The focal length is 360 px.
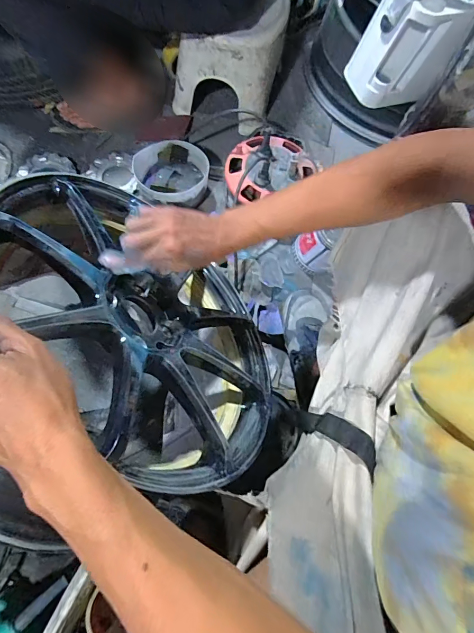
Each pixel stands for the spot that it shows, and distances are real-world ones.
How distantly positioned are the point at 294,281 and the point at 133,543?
0.65 m

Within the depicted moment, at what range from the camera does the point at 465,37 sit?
1.577 feet

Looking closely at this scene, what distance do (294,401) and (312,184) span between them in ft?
1.53

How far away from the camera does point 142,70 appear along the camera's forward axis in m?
0.81

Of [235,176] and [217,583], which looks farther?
[235,176]

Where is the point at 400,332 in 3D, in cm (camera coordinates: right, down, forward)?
(17.8, 1.3, 42.6)

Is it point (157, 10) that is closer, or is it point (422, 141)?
point (422, 141)

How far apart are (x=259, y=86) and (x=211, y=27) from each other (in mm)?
171

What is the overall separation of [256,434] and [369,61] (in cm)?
56.6

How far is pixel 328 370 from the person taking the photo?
491mm

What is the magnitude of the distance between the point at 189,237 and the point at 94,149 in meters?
0.59

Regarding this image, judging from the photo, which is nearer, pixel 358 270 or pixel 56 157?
pixel 358 270

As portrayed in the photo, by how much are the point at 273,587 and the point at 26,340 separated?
0.964 ft

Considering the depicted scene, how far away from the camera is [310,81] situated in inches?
36.22

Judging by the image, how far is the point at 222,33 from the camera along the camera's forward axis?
659mm

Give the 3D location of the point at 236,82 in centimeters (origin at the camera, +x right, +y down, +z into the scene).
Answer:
(-0.2, -52.5, 74.5)

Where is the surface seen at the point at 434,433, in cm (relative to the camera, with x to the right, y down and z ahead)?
(14.8, 8.5, 30.9)

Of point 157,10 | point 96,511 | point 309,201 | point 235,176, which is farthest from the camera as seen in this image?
point 235,176

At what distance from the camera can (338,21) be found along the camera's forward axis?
2.469 feet

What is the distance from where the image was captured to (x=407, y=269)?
450 mm

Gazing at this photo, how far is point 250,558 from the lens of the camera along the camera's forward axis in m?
0.42

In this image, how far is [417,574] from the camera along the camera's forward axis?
256 mm

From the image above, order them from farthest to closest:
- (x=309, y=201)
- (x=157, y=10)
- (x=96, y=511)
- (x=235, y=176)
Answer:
(x=235, y=176)
(x=157, y=10)
(x=309, y=201)
(x=96, y=511)
